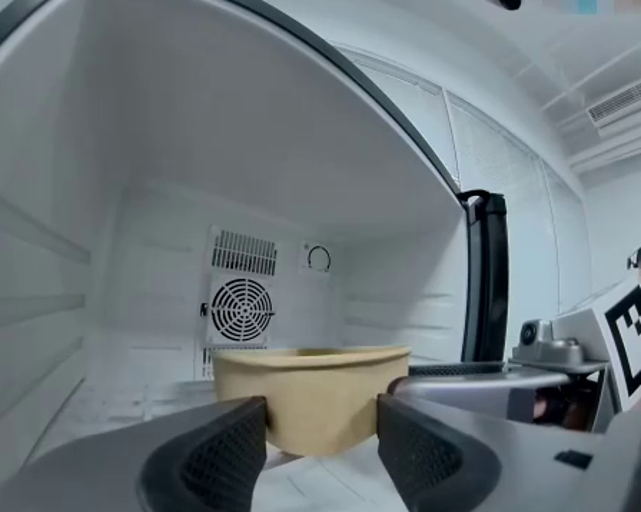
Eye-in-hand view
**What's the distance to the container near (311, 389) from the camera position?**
76 millimeters

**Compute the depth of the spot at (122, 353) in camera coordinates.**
166 millimeters

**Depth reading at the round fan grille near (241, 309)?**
254 millimeters

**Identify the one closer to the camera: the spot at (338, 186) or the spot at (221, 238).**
the spot at (338, 186)

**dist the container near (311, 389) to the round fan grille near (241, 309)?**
202 millimeters

